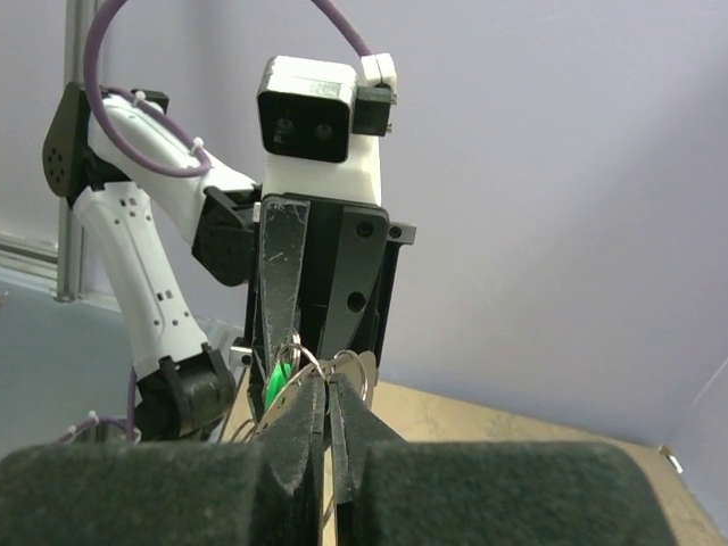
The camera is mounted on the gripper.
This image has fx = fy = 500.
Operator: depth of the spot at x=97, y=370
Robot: 62.8 cm
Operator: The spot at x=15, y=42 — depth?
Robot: 70.3 cm
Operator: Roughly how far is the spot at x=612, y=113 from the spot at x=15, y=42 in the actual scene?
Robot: 85.9 cm
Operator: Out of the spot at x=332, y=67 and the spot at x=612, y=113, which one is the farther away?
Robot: the spot at x=612, y=113
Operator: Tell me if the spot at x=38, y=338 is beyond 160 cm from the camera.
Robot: no
